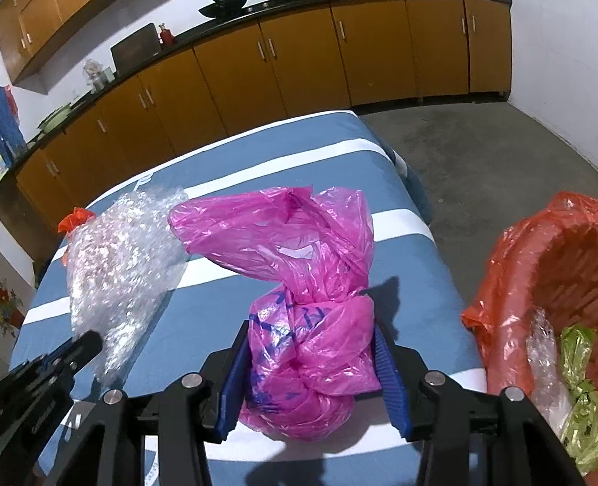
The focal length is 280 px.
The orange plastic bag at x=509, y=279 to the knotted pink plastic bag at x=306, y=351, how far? Going straight from the orange plastic bag at x=509, y=279 to the knotted pink plastic bag at x=306, y=351 covers 13.7 cm.
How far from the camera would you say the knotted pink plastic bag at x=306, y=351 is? As far as I can tell, the knotted pink plastic bag at x=306, y=351 is 8.8 cm from the camera.
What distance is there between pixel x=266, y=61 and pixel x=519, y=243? Going straight from pixel x=266, y=61 to pixel x=519, y=243 covers 153.8 cm.
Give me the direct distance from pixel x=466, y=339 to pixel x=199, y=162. The distance separating pixel x=466, y=339 and pixel x=199, y=162 is roughly 39.3 cm.
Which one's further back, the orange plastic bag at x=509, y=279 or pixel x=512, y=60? Seen from the camera, of the orange plastic bag at x=509, y=279 and pixel x=512, y=60 the further one is pixel x=512, y=60.
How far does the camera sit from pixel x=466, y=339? The distance from the camera to pixel x=466, y=339 comes out to 12.7 cm.
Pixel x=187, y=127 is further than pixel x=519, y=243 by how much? The depth gap between pixel x=519, y=243 and the farther pixel x=187, y=127 is 136.9 cm.
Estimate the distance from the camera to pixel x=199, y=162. The depth of pixel x=199, y=162 is 38.6 cm.
